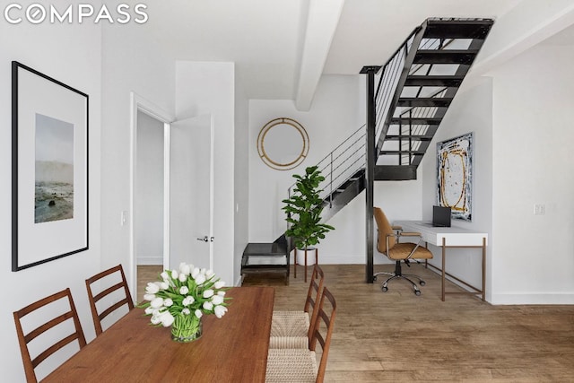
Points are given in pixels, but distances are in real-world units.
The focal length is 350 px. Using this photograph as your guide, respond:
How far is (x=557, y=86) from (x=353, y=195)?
273 centimetres

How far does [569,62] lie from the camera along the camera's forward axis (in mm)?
4062

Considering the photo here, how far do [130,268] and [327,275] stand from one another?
321 centimetres

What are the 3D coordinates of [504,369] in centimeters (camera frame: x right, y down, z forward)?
(163, 133, 265)

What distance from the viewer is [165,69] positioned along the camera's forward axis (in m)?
3.71

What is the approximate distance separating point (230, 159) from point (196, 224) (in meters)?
0.88

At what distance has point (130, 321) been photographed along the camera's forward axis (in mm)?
1762

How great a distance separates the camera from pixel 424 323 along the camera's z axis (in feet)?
11.5

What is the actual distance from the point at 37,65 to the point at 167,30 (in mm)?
1580

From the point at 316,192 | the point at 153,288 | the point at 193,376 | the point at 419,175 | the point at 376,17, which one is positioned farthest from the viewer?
the point at 419,175

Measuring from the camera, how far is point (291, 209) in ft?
16.5

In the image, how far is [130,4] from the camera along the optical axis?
8.96 ft

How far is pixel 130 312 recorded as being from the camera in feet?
6.22

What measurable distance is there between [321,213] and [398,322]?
2218 mm

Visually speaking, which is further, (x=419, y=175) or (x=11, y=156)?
(x=419, y=175)

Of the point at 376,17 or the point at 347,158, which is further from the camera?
the point at 347,158

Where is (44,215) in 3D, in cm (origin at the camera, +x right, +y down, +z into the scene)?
(-131, 13, 192)

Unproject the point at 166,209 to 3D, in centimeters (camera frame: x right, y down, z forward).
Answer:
(-131, 19, 385)

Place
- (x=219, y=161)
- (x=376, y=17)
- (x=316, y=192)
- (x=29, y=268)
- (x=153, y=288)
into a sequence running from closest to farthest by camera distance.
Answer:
(x=153, y=288)
(x=29, y=268)
(x=376, y=17)
(x=219, y=161)
(x=316, y=192)

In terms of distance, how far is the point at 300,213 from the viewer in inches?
196

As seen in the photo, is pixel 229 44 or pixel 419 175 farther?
pixel 419 175

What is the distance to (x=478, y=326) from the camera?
3455mm

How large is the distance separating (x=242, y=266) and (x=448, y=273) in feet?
9.65
